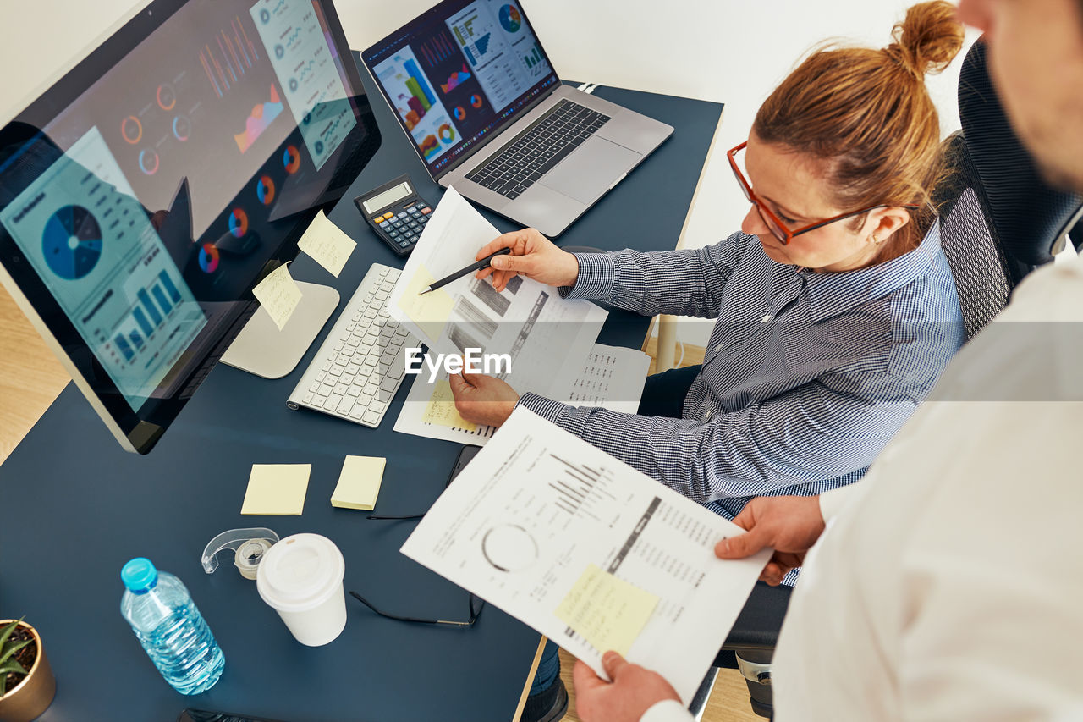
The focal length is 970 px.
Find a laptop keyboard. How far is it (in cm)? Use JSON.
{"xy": [538, 149], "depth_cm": 161.5}
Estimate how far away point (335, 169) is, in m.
1.312
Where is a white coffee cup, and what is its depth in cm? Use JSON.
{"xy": [305, 586], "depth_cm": 93.9}
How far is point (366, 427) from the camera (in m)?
1.222
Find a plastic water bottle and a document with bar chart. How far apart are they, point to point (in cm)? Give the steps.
Plastic water bottle: pixel (170, 628), depth ≈ 94.9 cm
Document with bar chart: pixel (587, 551), depth ≈ 98.6 cm
Offset across the image ≈ 41.6 cm
Depth offset = 98.6 - 94.9 = 3.7 cm
Total distance = sqrt(offset across the image^2 + depth offset^2) = sqrt(41.6^2 + 3.7^2) = 41.8 cm
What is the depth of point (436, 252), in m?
1.244
